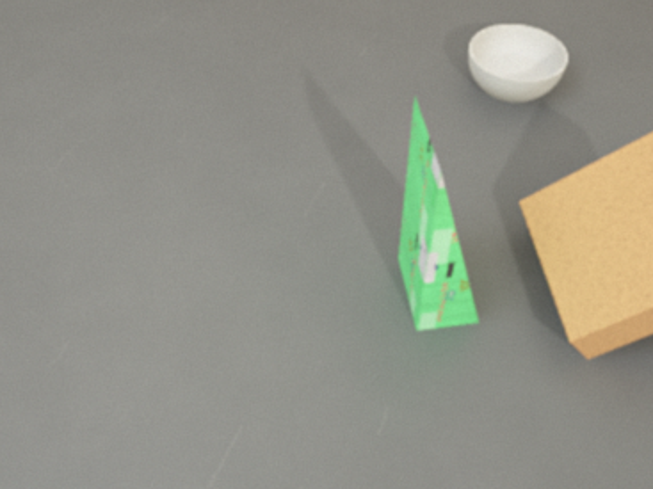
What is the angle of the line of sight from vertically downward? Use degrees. 39
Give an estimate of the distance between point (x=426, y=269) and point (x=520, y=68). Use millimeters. 282
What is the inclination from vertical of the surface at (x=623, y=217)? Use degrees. 53
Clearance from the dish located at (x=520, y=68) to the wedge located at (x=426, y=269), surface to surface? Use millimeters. 159
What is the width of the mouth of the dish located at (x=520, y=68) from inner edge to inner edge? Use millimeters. 77
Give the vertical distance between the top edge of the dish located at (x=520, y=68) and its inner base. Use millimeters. 24
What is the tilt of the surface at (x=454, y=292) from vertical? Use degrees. 0
